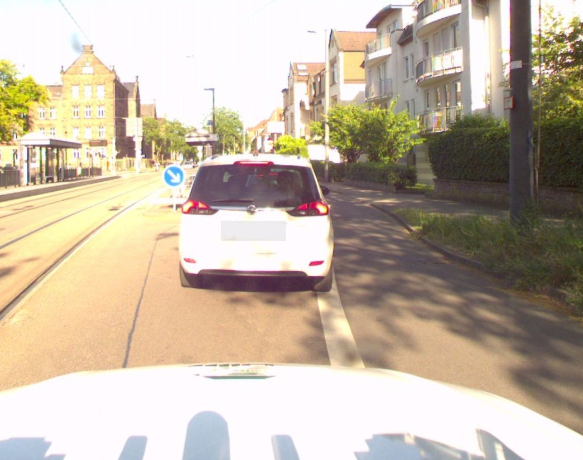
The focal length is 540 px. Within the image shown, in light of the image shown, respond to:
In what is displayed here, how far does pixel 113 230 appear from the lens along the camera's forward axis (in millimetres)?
11960

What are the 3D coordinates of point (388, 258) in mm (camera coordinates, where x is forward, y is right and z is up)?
(8976, 1472, -407)

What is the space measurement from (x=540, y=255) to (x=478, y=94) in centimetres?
2014

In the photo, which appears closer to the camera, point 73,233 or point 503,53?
point 73,233

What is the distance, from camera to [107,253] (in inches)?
351

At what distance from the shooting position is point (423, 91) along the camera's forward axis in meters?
30.7

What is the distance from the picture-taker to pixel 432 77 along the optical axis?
27757mm

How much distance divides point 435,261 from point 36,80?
54395mm

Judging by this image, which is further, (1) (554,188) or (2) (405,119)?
(2) (405,119)

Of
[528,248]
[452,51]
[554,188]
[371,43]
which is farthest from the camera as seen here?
[371,43]

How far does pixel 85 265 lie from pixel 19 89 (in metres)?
55.5

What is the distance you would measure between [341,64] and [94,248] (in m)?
43.3

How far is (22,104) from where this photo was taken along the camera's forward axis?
53.7 meters

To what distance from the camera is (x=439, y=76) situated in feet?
90.8

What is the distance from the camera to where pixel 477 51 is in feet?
82.4

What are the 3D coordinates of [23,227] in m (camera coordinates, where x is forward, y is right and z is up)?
(12.62, -6.60, 0.05)

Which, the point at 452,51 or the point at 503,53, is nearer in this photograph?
the point at 503,53

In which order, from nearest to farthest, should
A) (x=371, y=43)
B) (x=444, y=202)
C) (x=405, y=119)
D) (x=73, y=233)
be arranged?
(x=73, y=233) → (x=444, y=202) → (x=405, y=119) → (x=371, y=43)

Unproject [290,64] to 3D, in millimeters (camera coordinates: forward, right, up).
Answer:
(68012, -307, 21081)

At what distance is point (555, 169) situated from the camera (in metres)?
13.3

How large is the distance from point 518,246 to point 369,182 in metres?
19.3

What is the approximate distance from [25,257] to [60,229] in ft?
12.3

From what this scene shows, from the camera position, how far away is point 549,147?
1335 cm
